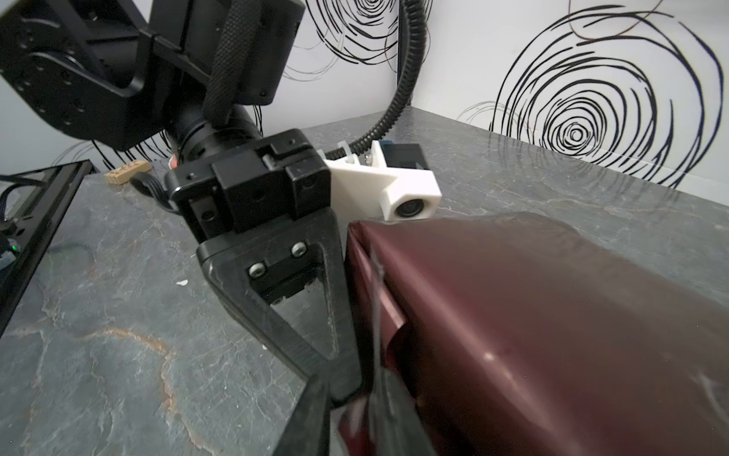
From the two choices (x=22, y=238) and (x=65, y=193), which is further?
(x=65, y=193)

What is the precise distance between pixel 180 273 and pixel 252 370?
14.0cm

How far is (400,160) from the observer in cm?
18.7

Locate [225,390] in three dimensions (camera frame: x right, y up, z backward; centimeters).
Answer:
(-9.4, -10.2, -19.5)

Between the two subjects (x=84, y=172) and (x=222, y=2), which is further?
(x=84, y=172)

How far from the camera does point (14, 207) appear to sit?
0.378m

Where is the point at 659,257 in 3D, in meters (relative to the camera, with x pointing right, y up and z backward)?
(0.280, -0.025, -0.291)

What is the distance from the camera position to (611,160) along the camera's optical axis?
18.88 inches

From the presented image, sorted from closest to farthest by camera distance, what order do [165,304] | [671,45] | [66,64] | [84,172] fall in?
[66,64], [165,304], [671,45], [84,172]

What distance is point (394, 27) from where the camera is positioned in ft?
2.392

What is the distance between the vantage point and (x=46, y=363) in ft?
0.692

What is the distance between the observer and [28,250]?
0.307 metres

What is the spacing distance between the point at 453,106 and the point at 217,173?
0.704 m

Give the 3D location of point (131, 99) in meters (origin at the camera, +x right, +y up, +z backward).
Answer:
(-0.132, 0.067, -0.157)

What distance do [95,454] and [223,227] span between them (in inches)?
6.13

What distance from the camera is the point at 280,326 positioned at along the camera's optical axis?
12.4 centimetres

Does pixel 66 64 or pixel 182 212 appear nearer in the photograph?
pixel 182 212

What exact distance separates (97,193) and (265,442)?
1.524ft

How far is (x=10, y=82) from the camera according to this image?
153 mm

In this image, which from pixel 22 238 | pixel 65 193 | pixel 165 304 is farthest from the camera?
pixel 65 193

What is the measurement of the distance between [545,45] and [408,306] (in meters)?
0.602

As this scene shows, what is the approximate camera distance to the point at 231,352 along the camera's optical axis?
0.217m

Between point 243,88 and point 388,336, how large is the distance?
0.146 m
